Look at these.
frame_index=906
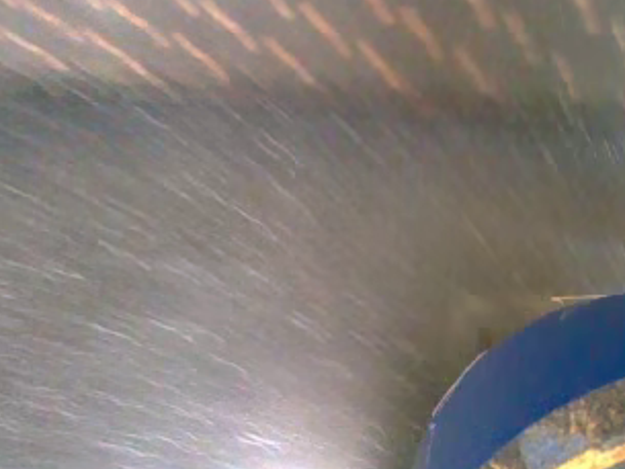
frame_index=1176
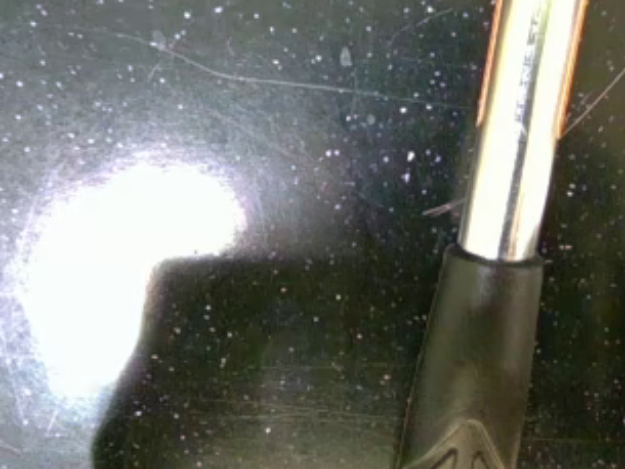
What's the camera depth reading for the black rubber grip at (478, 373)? 8.1 cm
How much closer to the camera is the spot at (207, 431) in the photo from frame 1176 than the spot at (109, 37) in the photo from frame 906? 11.2 cm
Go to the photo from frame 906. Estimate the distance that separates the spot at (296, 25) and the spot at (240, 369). 9.9 cm
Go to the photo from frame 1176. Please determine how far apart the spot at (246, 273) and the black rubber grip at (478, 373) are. 3.5 cm
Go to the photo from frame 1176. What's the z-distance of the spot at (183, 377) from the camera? 10.0 cm
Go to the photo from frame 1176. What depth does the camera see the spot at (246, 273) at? 9.5 cm
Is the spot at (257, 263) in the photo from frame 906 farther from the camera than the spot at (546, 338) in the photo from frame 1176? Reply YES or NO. YES
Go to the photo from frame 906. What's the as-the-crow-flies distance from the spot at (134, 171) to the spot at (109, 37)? 3.9 cm
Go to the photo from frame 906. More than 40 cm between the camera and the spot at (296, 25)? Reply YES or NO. NO
